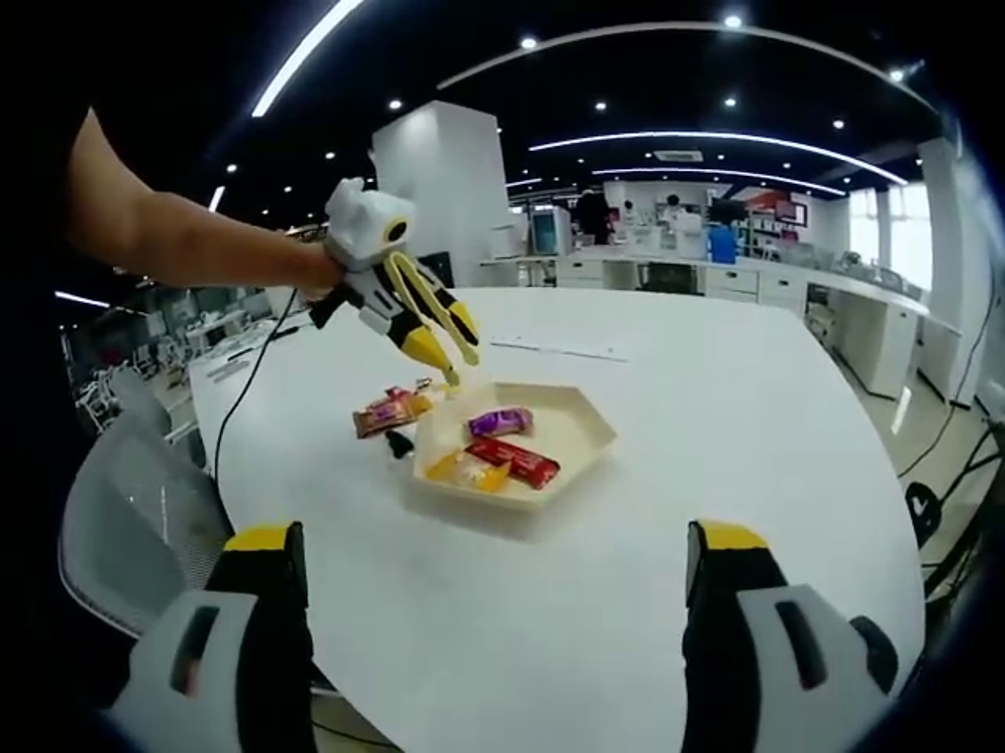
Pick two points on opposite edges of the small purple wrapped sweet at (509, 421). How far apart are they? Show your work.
Real size ~ 7.2 cm
Edge pixels: (469, 425), (532, 419)
Size in the image = sqrt((532 - 469)**2 + (425 - 419)**2) = 63 px
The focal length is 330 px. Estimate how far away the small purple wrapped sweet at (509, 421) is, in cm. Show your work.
Distance = focal length * real size / size in the image = 330 * 7.2 / 63 = 37.7 cm
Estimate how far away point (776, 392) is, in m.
0.364
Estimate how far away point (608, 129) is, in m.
3.736
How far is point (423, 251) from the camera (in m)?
3.124
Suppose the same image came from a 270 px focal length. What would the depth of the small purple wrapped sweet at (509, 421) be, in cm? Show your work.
Distance = focal length * real size / size in the image = 270 * 7.2 / 63 = 30.9 cm
